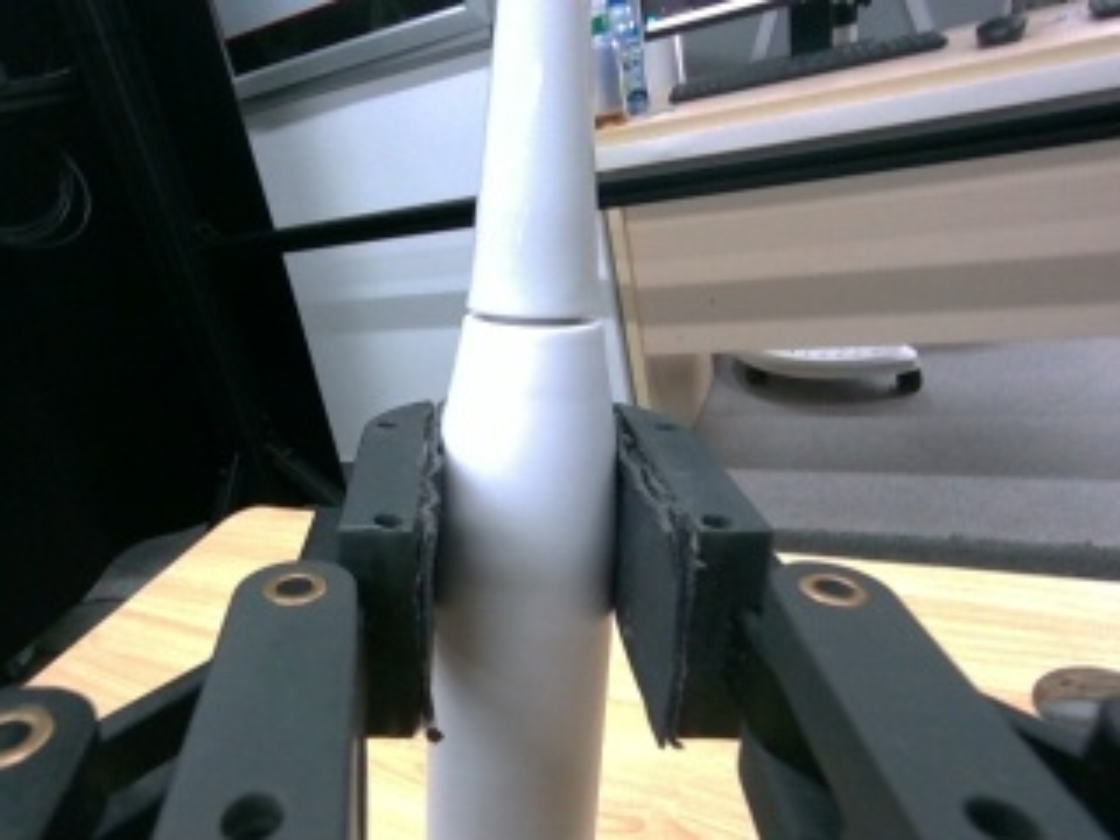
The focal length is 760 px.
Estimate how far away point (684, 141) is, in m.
1.181
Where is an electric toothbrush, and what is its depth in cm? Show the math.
Pixel: (526, 526)
Edges: (445, 417), (613, 424)
Size in pixels = sqrt((613 - 445)**2 + (424 - 417)**2) = 168 px
Real size ~ 2.1 cm
Depth = focal length * real size / size in pixels = 760 * 2.1 / 168 = 9.5 cm
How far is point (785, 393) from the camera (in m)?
1.790
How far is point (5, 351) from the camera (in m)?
1.204
